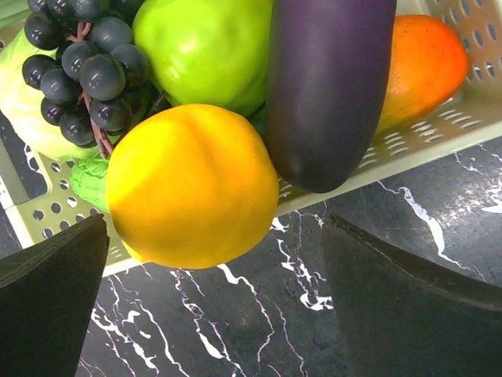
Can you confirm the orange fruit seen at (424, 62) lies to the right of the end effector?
Yes
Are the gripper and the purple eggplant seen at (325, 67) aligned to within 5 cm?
No
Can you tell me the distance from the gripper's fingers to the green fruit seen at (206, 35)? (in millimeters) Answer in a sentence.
Measured from the fingertips, the green fruit seen at (206, 35) is 80 mm away.
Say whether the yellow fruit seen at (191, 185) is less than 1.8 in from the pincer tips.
Yes
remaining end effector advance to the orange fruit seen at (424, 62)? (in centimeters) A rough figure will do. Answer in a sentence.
The gripper's remaining advance to be level with the orange fruit seen at (424, 62) is 7 cm.
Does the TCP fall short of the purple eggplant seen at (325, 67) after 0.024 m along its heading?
Yes
